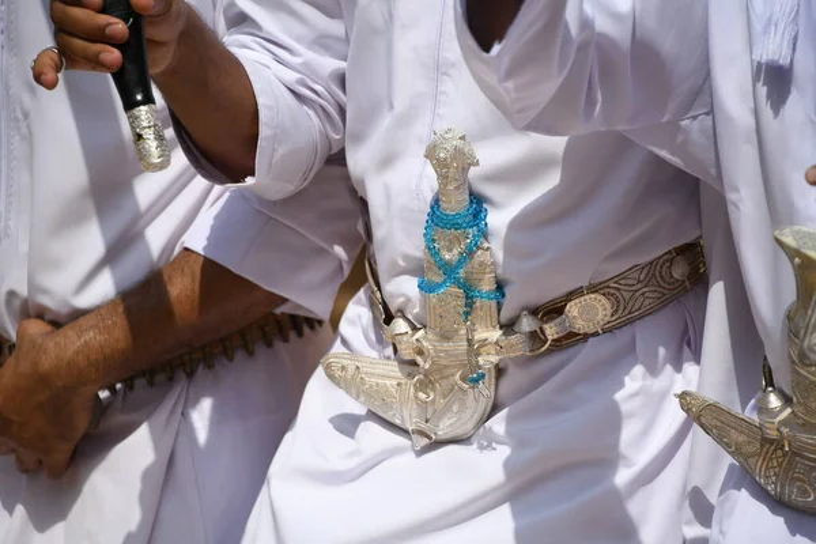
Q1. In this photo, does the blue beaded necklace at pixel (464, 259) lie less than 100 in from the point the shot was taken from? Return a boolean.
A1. true

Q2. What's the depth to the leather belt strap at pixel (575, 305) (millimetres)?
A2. Its depth is about 1698 mm.

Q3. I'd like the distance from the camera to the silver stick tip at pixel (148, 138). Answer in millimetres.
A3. Around 1576 mm.

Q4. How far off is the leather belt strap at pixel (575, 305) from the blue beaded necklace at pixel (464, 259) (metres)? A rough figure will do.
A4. Roughly 0.12 m in a straight line.

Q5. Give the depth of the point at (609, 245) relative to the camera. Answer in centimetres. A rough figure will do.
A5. Around 168 cm.

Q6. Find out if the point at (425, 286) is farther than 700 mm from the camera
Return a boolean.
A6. true

